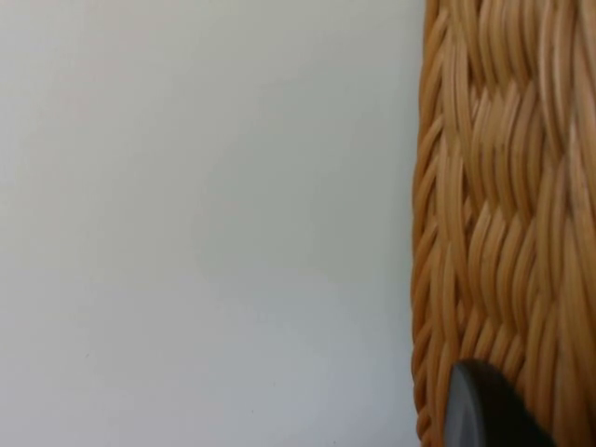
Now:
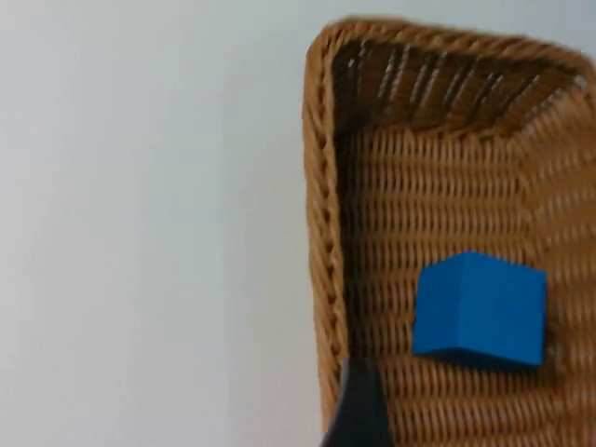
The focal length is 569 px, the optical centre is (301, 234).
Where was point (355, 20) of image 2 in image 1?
out of view
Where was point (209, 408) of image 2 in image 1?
[233, 40]
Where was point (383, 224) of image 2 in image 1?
out of view
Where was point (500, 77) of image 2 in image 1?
out of view
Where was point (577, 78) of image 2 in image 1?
out of view
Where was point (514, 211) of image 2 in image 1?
out of view
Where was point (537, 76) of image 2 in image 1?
out of view
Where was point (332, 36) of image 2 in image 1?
out of view
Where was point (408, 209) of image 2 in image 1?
out of view
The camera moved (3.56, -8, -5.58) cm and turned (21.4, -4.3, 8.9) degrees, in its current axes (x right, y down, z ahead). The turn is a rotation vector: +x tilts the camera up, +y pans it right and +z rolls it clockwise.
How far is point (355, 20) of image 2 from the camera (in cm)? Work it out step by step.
Match in image 1: out of view, so can't triangulate
Depth by eye ≈ 31.8 cm
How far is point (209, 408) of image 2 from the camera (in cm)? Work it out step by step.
Match in image 1: (233, 40)
Lens distortion: small
With the camera's turn undone = (233, 40) rotated by (-21.4, 4.3, -8.9) degrees = (267, 268)
Shift in y = 268 − 408 = -140 px
Pixels from centre = 268 − 234 = 34 px
Depth = (focal length × move down − pixels from centre × move ahead) ÷ shift = (569 × (-8) − 34 × (-5.58)) ÷ (-140) = (-4552 − (-189.72)) ÷ (-140) = -4362.28 ÷ (-140) = 31.2 cm
